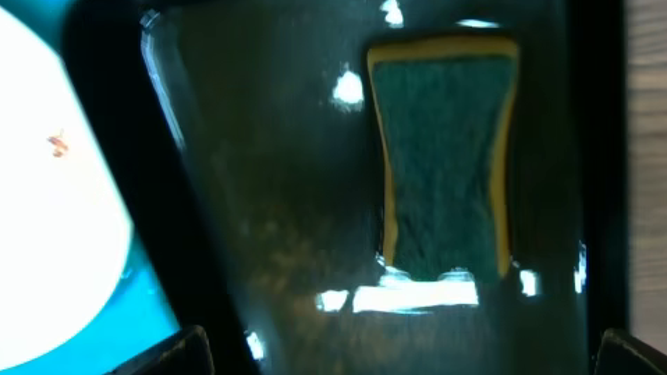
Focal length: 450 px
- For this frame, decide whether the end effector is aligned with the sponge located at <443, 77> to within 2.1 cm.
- Nope.
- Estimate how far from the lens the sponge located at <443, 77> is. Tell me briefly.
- Maybe 15.5 cm.
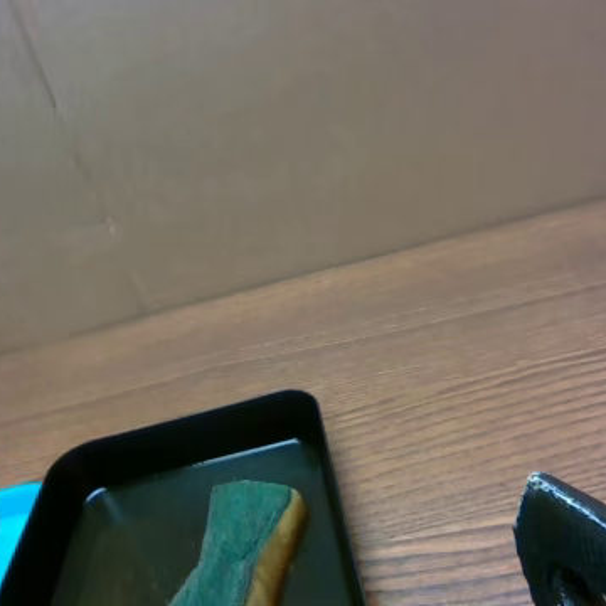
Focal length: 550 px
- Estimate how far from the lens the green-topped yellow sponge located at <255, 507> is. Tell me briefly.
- Maybe 29.9 cm.
